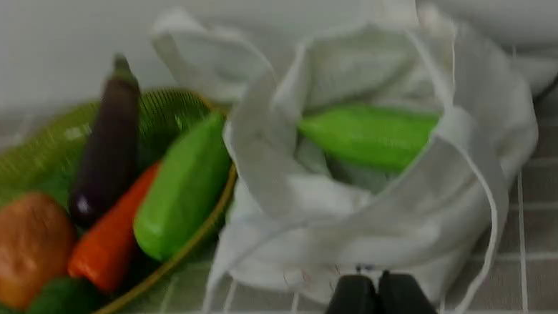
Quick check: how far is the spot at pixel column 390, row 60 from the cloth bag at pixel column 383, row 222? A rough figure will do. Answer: 14 centimetres
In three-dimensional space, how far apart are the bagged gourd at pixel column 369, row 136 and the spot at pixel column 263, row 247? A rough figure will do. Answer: 10 centimetres
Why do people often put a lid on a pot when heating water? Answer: A lid traps heat and steam, so the water boils sooner.
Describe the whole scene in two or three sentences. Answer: An open white cloth bag with handles sits on a grey tiled surface, with a long green vegetable inside it. To its left is a basket holding a dark purple eggplant, an orange carrot-like vegetable, a green vegetable and a round brownish item. The dark tips of a gripper show at the bottom edge, and a plain pale wall is behind.
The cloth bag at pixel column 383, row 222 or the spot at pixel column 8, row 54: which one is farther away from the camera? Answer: The spot at pixel column 8, row 54
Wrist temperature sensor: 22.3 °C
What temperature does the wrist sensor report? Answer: The wrist sensor reports 22.3 °C.
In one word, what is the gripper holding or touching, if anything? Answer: Nothing
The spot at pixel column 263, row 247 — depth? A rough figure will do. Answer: 42 centimetres
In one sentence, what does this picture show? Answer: A white cloth bag with a green vegetable in it sits next to a basket of assorted vegetables on a tiled surface.
